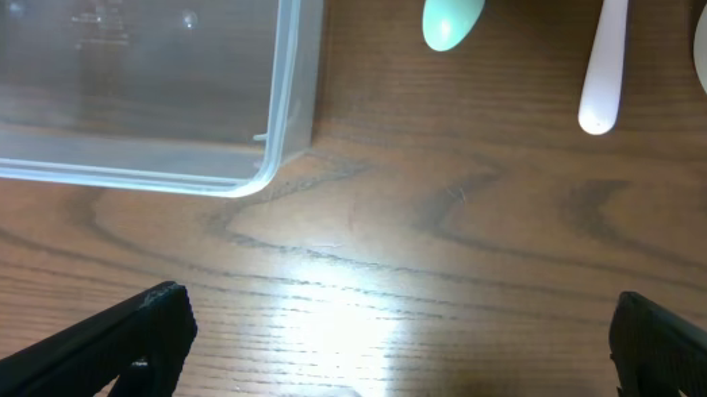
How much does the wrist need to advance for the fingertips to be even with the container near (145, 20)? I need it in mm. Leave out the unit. 220
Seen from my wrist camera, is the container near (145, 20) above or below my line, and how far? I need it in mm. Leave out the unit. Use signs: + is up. +38
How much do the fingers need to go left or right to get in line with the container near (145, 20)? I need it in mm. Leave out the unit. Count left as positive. +162
